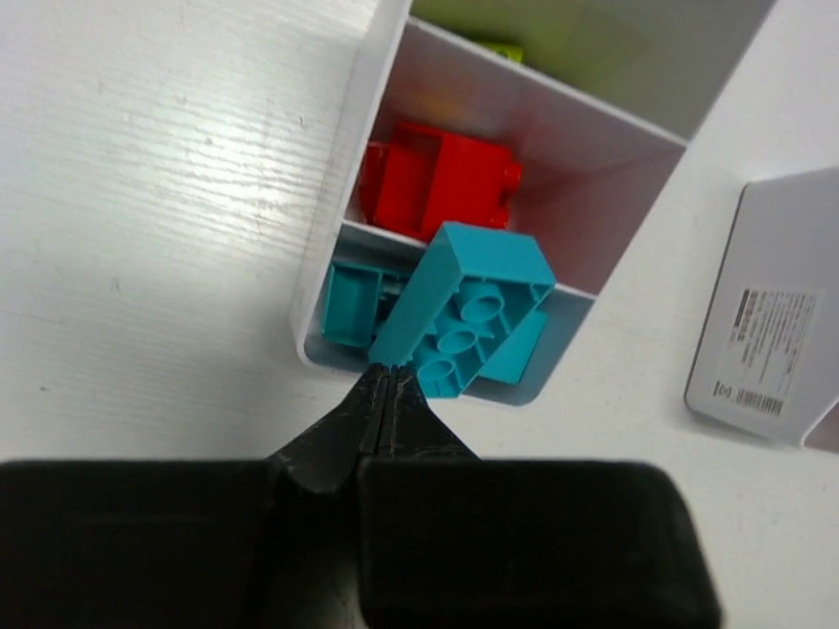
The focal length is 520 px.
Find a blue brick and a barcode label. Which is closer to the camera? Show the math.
Blue brick: pixel (348, 300), depth ≈ 20.3 cm
Barcode label: pixel (767, 315), depth ≈ 27.1 cm
Depths: 20.3 < 27.1
Answer: blue brick
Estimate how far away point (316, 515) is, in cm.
4.5
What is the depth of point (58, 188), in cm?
20.6
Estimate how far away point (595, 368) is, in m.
0.289
